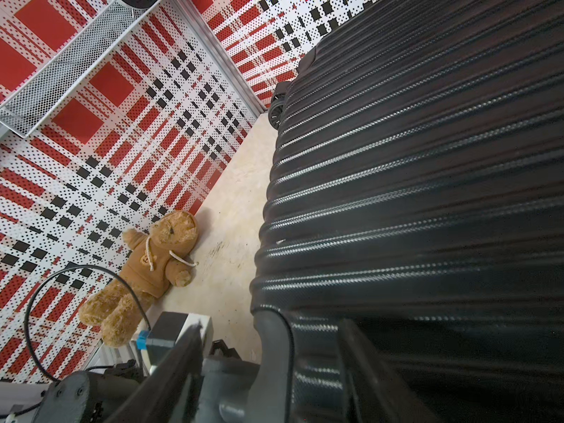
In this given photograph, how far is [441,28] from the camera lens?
199 millimetres

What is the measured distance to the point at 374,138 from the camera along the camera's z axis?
17.3 centimetres

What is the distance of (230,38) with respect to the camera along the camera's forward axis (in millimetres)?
644

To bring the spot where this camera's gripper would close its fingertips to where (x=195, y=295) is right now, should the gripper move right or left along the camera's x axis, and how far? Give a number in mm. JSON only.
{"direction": "left", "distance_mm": 182}

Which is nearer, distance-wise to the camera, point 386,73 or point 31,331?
point 386,73

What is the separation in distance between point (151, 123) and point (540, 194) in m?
0.74

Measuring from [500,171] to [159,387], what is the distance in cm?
16.3

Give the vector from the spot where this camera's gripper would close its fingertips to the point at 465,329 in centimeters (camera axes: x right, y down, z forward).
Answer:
(7.8, -0.7, 0.3)

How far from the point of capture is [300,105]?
261 mm

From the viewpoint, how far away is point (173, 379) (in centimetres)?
7.2

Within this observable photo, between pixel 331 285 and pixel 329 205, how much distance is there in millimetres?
51

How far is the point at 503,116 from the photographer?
132mm

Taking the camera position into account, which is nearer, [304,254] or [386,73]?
[304,254]

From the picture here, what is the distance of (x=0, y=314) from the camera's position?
0.47m

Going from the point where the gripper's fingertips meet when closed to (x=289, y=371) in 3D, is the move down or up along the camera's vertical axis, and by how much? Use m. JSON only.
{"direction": "down", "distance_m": 0.025}

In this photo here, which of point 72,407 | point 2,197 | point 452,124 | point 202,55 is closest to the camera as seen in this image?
point 452,124

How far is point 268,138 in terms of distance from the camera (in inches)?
27.93

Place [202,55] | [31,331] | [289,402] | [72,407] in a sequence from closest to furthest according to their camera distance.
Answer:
[289,402], [72,407], [31,331], [202,55]

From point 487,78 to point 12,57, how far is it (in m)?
0.76

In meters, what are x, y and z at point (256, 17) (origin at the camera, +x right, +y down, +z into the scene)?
(-0.064, -0.440, 0.569)

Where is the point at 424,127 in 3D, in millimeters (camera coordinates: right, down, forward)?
(88, -48, 154)

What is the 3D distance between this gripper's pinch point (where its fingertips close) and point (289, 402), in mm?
41

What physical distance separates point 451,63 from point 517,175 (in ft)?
0.32

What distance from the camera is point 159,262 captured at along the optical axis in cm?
54.7

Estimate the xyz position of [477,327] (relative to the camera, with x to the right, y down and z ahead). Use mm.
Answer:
(74, 41, 97)

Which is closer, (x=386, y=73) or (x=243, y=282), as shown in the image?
(x=386, y=73)

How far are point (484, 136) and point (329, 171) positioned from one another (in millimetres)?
85
